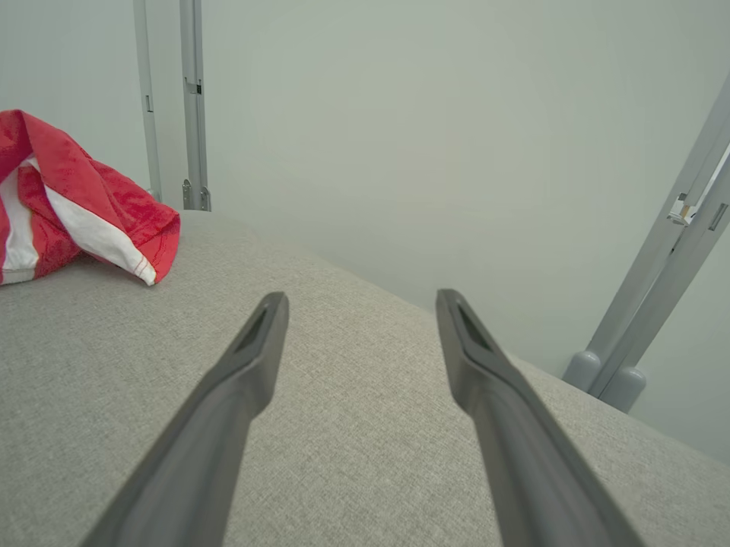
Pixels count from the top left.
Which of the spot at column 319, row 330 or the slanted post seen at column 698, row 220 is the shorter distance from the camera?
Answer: The spot at column 319, row 330.
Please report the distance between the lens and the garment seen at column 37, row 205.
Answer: Approximately 29.6 cm.
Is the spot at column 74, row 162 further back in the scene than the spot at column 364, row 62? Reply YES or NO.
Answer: NO.
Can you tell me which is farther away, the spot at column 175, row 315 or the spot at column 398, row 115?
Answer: The spot at column 398, row 115.
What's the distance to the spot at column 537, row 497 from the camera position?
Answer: Approximately 5.9 cm.
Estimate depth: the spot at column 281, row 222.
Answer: Approximately 84.4 cm.
